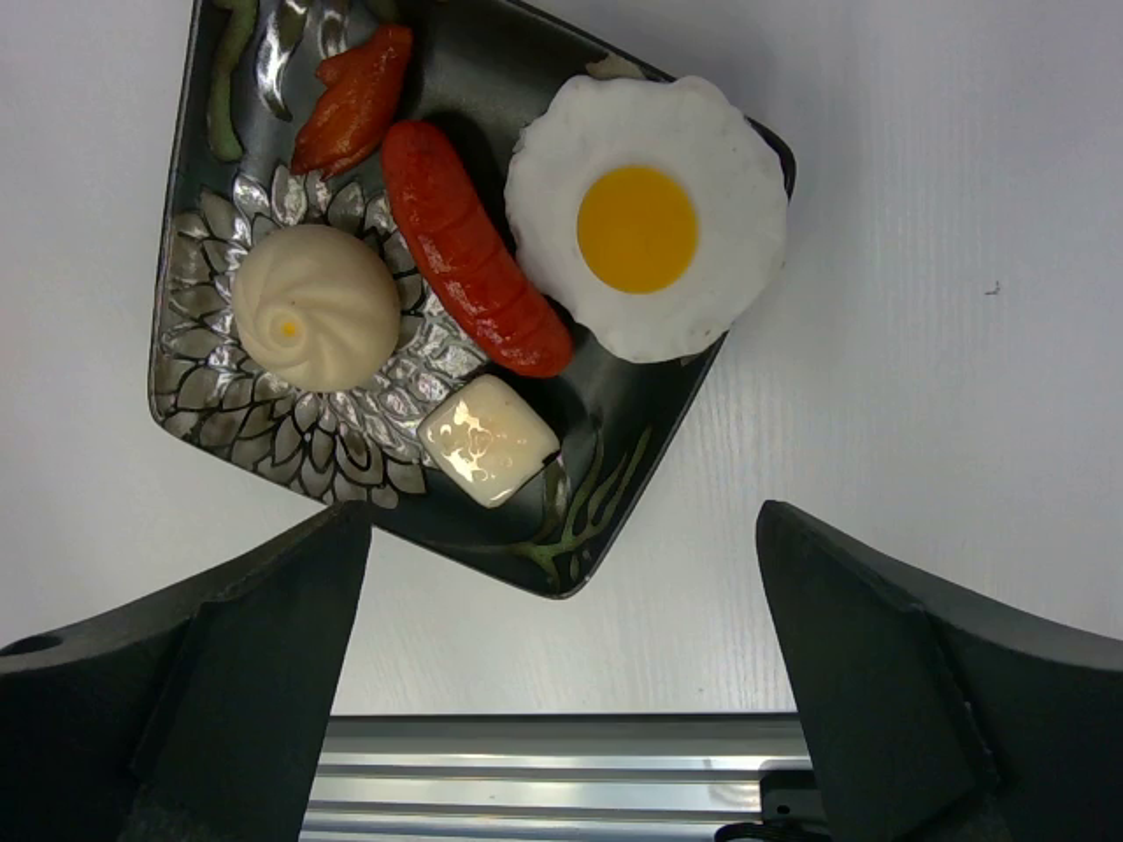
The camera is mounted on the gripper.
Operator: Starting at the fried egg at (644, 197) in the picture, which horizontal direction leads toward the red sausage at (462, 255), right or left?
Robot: left
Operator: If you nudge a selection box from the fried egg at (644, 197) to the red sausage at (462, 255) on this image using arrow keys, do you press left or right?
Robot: left
